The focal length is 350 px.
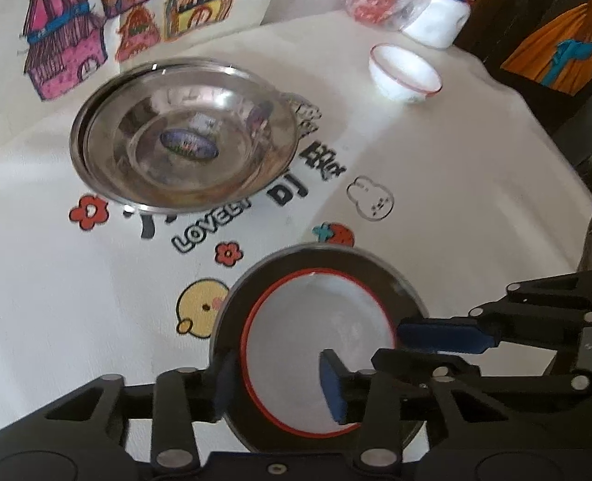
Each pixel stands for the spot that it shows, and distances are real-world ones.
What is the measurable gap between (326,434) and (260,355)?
50 mm

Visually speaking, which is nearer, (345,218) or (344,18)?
(345,218)

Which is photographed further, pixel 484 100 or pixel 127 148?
pixel 484 100

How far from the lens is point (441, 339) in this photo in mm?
165

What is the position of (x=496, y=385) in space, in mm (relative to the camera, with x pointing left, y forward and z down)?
(-68, 95, 46)

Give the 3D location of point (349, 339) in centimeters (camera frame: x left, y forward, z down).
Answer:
(-2.7, 16.9, 4.9)

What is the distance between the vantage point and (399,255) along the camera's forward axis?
0.266 metres

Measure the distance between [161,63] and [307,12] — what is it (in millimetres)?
258

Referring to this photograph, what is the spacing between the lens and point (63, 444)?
4.9 cm

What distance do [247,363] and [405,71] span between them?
37.8cm

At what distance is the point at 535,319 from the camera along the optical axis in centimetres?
13.0

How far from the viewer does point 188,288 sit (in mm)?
213

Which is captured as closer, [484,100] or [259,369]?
[259,369]

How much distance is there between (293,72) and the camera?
33.9cm

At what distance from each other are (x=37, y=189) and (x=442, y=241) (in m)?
0.336

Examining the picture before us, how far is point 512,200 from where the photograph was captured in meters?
0.343

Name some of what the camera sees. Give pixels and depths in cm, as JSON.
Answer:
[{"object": "small white red-rimmed bowl", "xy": [404, 72], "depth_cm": 37.3}, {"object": "dark plate", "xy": [395, 280], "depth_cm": 18.4}, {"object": "white cartoon-printed tablecloth", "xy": [41, 288], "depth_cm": 18.5}, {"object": "white bottle", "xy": [440, 15], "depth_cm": 40.2}]

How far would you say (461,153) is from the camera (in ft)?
1.151
